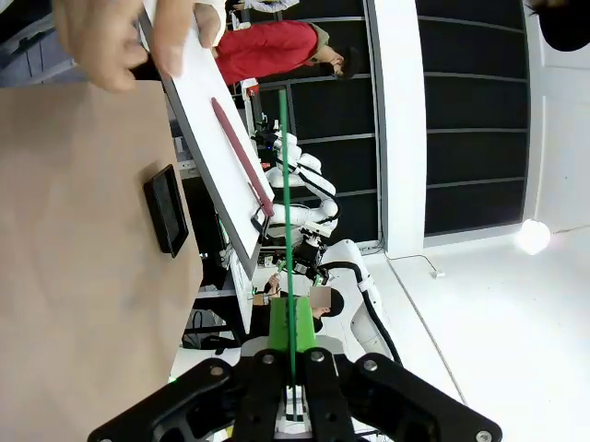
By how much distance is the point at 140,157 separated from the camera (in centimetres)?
64.3

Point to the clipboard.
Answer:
(206, 138)

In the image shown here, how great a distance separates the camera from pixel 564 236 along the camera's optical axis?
14.019ft

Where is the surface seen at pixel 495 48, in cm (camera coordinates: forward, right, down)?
(398.6, 309.8, -274.7)

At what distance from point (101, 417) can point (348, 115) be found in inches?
187.44

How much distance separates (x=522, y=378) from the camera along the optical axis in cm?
271.0

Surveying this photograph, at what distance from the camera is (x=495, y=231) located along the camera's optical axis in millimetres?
5285

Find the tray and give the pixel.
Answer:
(169, 206)

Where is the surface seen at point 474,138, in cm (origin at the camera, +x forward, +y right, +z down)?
(467.5, 285.4, -139.1)

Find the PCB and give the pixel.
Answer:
(287, 239)

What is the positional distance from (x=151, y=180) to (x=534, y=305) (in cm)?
471.9

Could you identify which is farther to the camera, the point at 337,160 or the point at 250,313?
the point at 337,160

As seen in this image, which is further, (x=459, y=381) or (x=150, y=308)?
(x=459, y=381)

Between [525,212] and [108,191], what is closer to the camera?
[108,191]

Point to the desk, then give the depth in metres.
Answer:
[83,277], 0.402 metres

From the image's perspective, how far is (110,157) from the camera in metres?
0.513

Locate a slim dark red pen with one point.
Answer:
[241,151]

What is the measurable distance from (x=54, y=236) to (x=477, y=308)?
4521 mm

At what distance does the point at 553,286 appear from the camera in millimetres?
3751

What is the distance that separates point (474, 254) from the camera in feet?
16.092

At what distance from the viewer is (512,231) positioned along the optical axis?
5.198 m

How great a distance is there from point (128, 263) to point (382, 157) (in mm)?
4610
